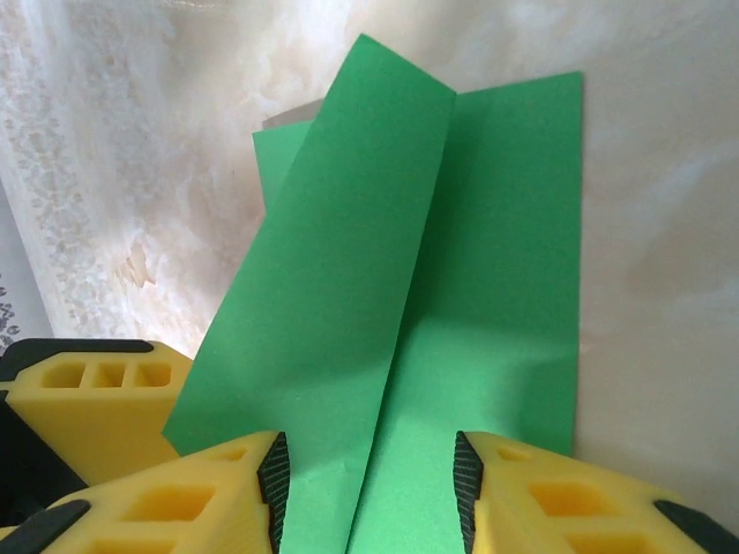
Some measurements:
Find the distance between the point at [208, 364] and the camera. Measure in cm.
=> 9.3
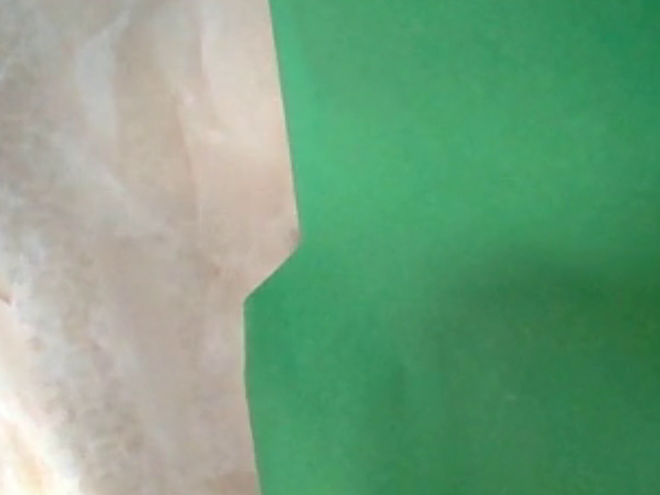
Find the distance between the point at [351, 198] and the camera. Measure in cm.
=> 8.9
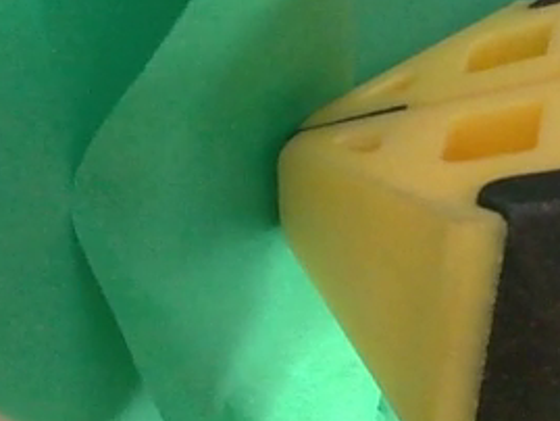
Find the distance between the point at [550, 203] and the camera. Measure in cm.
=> 6.5
